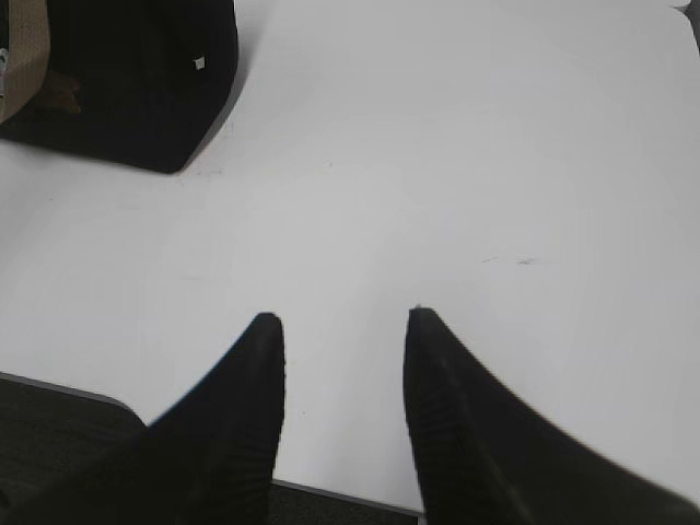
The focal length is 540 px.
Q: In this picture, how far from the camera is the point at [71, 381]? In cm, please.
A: approx. 32.3cm
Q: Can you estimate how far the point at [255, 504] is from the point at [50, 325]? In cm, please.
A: approx. 31.3cm
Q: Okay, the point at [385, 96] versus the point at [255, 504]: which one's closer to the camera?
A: the point at [255, 504]
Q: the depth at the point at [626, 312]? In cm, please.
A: approx. 35.6cm
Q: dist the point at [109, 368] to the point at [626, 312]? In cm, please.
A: approx. 33.0cm
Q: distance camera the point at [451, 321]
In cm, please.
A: approx. 34.9cm
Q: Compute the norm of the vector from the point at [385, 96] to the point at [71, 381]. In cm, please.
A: approx. 32.6cm
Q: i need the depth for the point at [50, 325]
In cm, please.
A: approx. 34.4cm
